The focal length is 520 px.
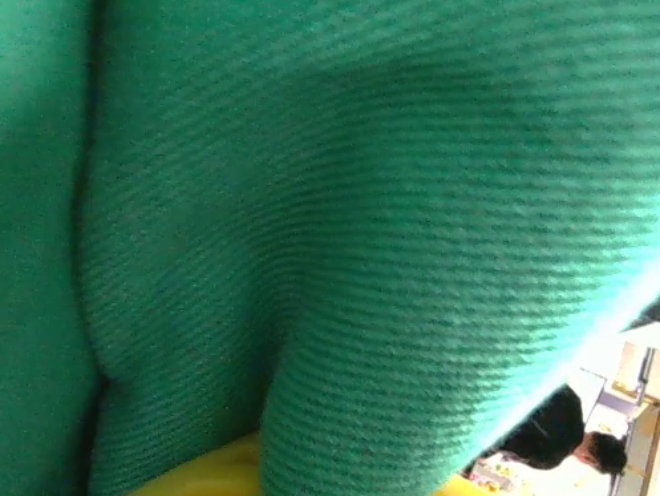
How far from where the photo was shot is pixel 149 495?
6.6cm

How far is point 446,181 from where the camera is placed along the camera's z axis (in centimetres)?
5.6

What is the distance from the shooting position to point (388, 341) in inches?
2.24

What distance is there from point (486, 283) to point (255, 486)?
4.1cm

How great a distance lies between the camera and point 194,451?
7.9 centimetres

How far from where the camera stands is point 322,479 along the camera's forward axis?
2.21 inches

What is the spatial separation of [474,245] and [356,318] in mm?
15

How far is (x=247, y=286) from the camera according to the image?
3.01 inches

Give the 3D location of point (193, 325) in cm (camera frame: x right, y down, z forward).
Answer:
(-2.0, 1.2, 7.7)

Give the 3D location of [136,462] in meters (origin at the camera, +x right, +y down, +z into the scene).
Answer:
(-0.031, 0.034, 0.081)

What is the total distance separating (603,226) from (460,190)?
14mm

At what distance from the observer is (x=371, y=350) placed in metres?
0.06

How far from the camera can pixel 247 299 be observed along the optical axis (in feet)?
0.25

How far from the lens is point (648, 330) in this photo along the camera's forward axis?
1.099 ft

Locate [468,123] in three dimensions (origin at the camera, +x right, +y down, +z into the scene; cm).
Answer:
(1.4, -1.3, 5.6)
